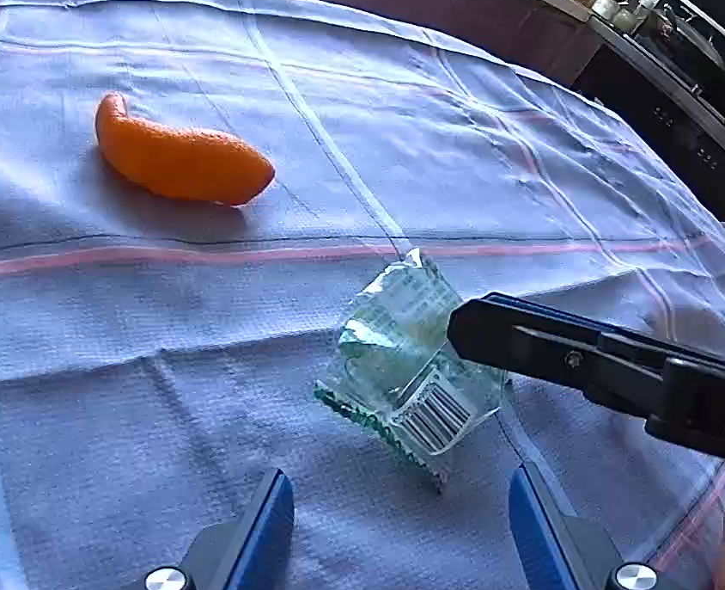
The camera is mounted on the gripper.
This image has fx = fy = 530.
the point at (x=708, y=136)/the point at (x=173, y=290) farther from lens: The point at (x=708, y=136).
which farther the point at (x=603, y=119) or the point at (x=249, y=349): The point at (x=603, y=119).
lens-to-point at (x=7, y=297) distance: 13 centimeters.
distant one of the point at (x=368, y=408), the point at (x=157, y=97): The point at (x=157, y=97).
